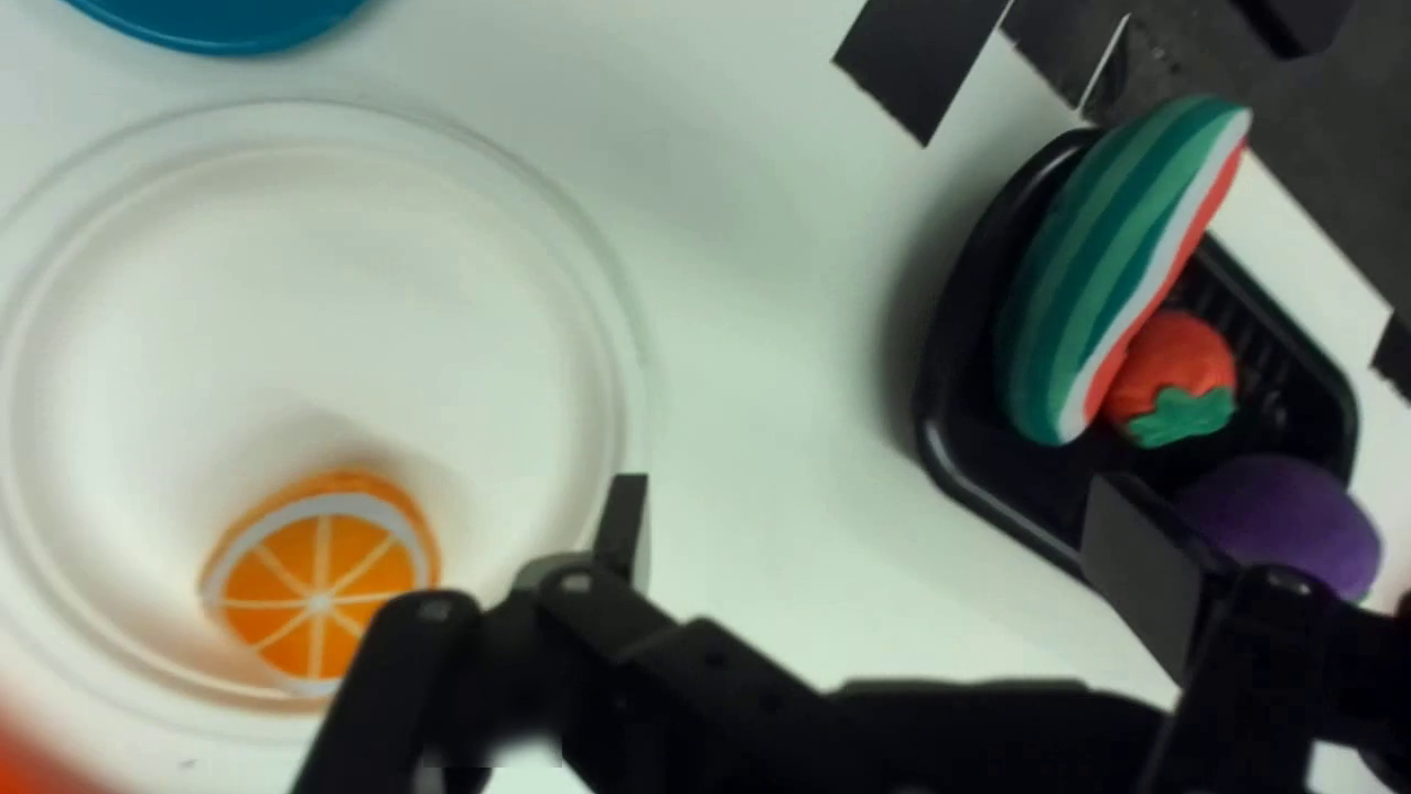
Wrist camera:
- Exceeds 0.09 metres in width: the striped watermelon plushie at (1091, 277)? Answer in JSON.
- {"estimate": false}
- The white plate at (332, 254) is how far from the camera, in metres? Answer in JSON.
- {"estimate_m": 0.231}
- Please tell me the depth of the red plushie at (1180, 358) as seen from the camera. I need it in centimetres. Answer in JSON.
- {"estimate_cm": 31.5}
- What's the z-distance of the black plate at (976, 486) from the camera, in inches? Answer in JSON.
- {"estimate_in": 11.7}
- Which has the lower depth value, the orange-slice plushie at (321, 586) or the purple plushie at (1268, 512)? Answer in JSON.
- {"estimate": "orange-slice plushie"}
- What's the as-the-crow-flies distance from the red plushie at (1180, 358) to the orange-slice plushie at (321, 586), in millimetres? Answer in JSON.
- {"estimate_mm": 308}
